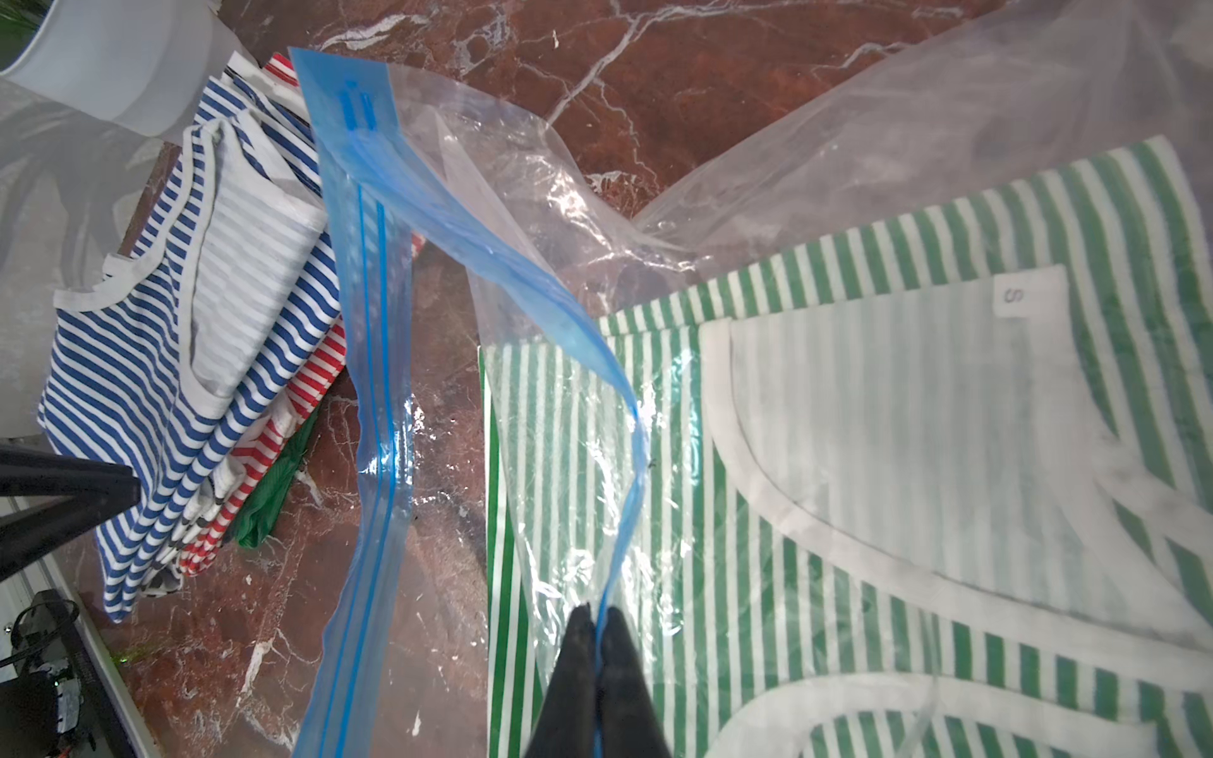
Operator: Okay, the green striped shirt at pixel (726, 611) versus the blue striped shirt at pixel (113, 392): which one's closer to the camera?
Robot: green striped shirt
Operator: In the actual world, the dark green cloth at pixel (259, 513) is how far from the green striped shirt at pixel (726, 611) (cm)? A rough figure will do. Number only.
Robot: 31
